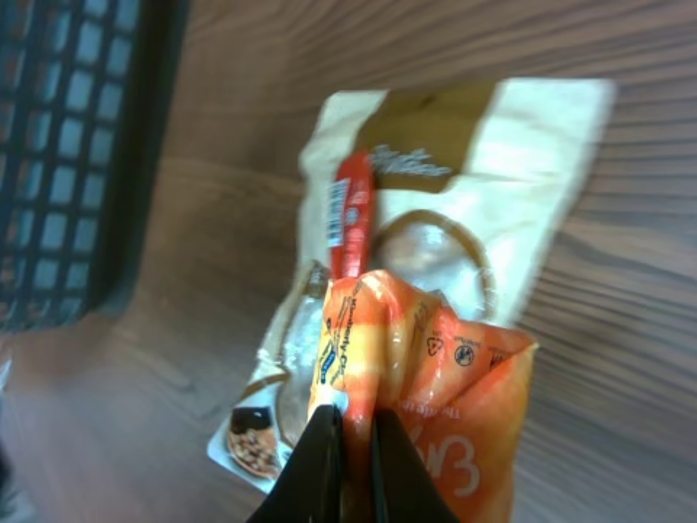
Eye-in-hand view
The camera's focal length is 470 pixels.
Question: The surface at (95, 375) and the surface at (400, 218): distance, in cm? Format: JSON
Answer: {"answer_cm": 40.9}

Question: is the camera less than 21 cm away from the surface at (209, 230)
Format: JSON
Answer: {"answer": false}

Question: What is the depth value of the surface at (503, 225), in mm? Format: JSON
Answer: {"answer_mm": 183}

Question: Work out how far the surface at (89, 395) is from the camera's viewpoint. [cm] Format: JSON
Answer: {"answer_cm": 47.8}

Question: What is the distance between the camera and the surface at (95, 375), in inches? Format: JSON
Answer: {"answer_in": 18.7}

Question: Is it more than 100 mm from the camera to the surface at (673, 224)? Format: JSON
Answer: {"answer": true}

